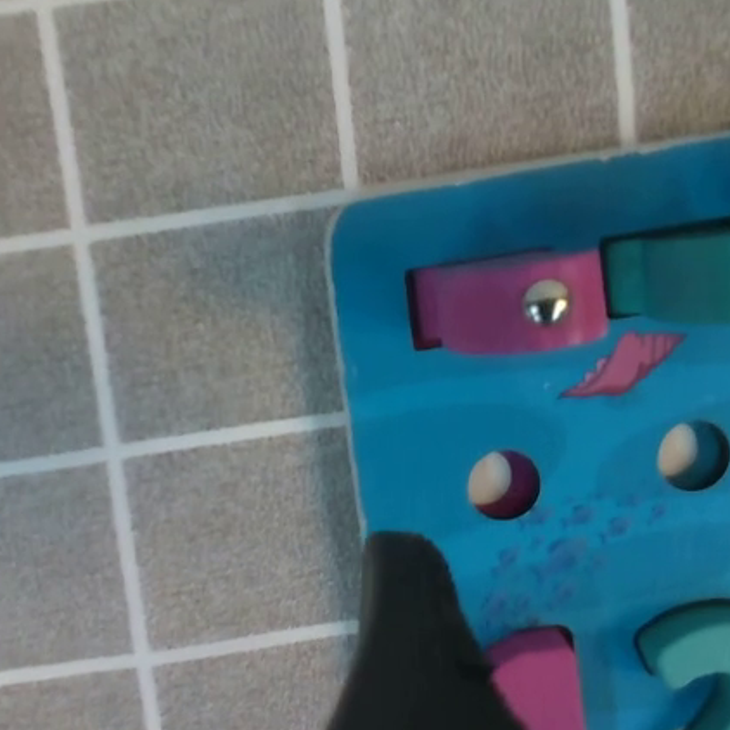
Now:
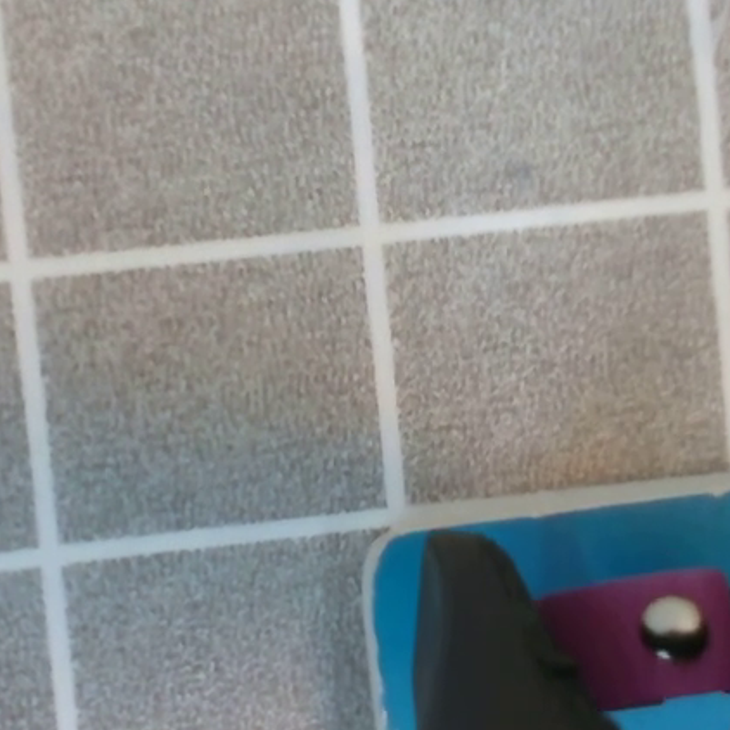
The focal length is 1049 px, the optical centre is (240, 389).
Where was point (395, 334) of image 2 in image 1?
[348, 42]
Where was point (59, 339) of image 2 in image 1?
[77, 58]
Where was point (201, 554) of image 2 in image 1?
[197, 230]
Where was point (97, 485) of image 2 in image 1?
[113, 177]
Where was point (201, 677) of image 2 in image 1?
[201, 327]
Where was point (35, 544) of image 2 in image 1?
[67, 225]
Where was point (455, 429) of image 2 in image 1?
[398, 121]
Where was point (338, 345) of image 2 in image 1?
[301, 53]
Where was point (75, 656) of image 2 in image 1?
[103, 312]
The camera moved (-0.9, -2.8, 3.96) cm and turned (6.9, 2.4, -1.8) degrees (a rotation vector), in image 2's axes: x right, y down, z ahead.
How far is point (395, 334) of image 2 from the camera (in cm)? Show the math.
Same point in image 1: (348, 42)
Lens distortion: small
Corrected for the turn = (348, 42) rotated by (-6.9, -2.4, 1.8) degrees = (310, 181)
Parallax in y = 181 − 334 = -153 px
Pixels from centre = 181 − 389 = -208 px
Depth = (focal length × move down − pixels from centre × move ahead) / parallax = (1049 × (-2.8) − (-208) × 3.96) / (-153) = (-2937.2 − (-823.68)) / (-153) = -2113.52 / (-153) = 13.8 cm
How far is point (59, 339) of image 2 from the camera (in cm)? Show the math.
Same point in image 1: (77, 58)
Lens distortion: small
Corrected for the turn = (77, 58) rotated by (-6.9, -2.4, 1.8) degrees = (46, 185)
Parallax in y = 185 − 339 = -154 px
Pixels from centre = 185 − 389 = -204 px
Depth = (focal length × move down − pixels from centre × move ahead) / parallax = (1049 × (-2.8) − (-204) × 3.96) / (-154) = (-2937.2 − (-807.84)) / (-154) = -2129.36 / (-154) = 13.8 cm
